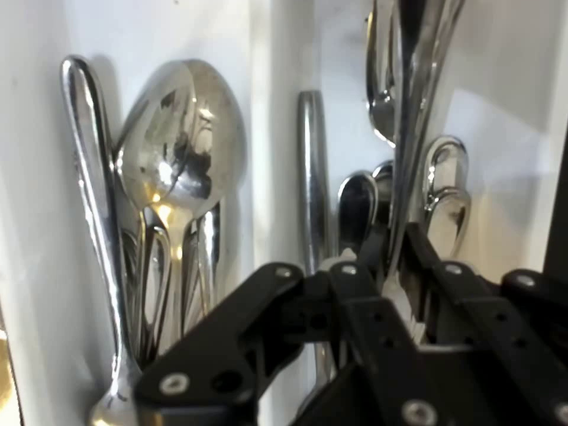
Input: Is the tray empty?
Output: No, it isn't
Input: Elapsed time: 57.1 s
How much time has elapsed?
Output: The elapsed time is 57.1 s.
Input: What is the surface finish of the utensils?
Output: Shiny and reflective
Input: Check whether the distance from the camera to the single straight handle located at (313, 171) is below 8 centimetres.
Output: No
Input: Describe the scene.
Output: A black gripper reaches into a white tray with separate compartments. Silver metal utensils lie in the compartments, including a large spoon bowl on the left. Part of a utensil rises between the gripper's fingers on the right.
